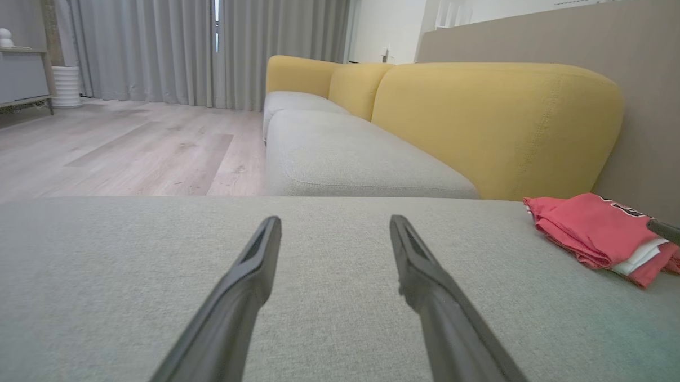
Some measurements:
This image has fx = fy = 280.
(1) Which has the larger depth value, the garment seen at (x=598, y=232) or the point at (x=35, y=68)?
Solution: The point at (x=35, y=68).
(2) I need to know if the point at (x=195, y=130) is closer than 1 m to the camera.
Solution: No.
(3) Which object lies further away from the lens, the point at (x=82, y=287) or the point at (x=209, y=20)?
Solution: The point at (x=209, y=20).
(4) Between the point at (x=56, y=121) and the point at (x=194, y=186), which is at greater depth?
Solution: The point at (x=56, y=121).
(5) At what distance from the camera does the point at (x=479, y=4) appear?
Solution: 1.6 m.
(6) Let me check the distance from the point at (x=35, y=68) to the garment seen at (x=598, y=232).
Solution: 3.2 m.
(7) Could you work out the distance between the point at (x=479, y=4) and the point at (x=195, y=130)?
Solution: 2.2 m.
